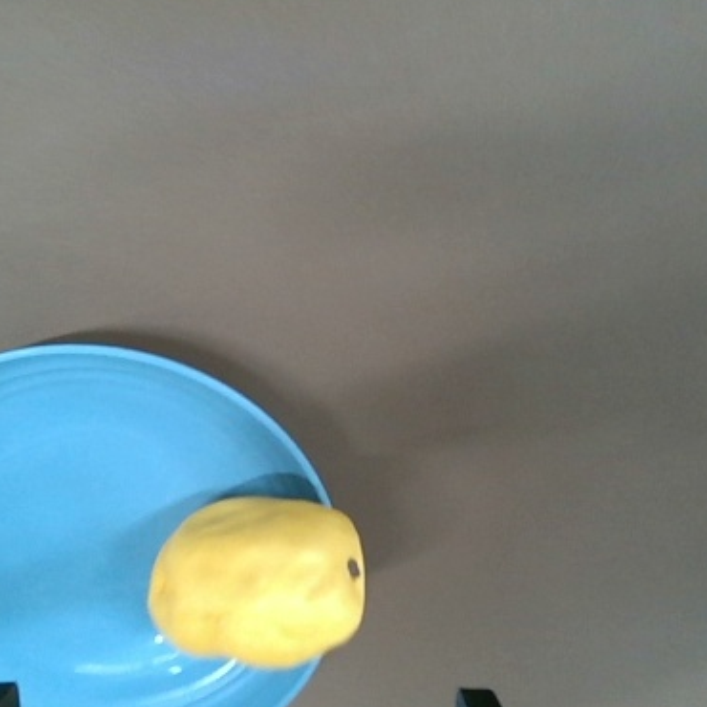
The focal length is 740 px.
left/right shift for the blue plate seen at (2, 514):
0.107 m to the left
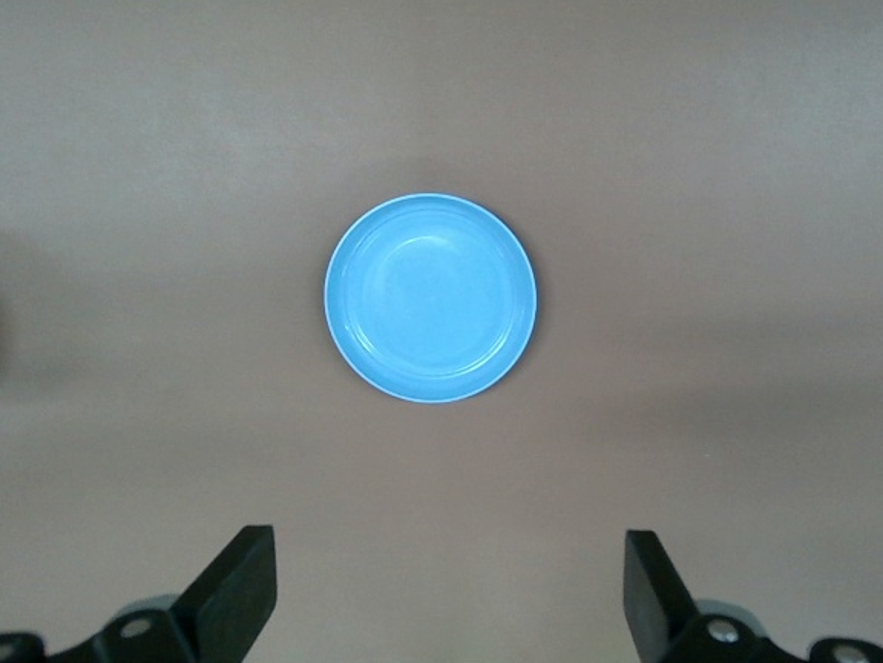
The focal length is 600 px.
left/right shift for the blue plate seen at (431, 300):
0.046 m to the left
